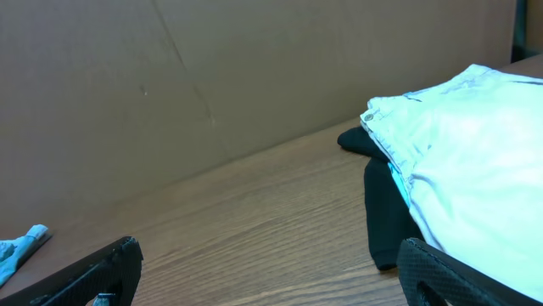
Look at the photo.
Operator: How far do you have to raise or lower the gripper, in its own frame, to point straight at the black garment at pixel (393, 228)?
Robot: 131mm down
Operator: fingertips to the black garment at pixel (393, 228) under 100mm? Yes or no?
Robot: No
